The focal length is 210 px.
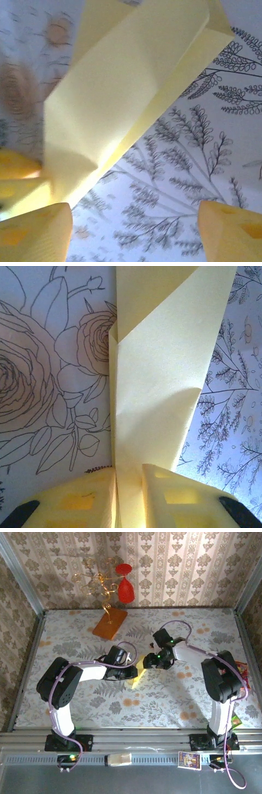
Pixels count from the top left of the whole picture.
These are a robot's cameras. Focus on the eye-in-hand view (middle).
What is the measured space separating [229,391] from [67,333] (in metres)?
0.12

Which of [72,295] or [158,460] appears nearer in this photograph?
[72,295]

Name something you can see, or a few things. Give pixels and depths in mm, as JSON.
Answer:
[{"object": "sheet", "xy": [155, 375], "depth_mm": 89}]

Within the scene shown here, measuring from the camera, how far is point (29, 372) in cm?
7.0

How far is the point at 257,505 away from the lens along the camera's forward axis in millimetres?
192

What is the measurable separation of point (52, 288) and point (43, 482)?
0.07 metres

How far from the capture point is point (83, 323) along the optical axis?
0.08 metres

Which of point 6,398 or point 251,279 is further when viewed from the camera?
point 251,279

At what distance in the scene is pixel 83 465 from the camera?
3.35 inches

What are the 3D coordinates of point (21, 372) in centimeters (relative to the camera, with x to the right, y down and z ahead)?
(-3.6, -0.8, 6.9)

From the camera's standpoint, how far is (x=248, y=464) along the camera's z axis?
17.4 cm

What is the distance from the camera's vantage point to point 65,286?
0.07 metres

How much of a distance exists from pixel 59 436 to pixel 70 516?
29 mm

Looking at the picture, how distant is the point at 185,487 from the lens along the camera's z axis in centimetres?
7.1

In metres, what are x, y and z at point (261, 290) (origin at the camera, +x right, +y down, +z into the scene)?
(0.099, -0.081, 0.163)

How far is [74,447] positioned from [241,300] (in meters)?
0.14

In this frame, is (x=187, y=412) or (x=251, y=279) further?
(x=251, y=279)

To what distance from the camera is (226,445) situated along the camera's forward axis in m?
0.15
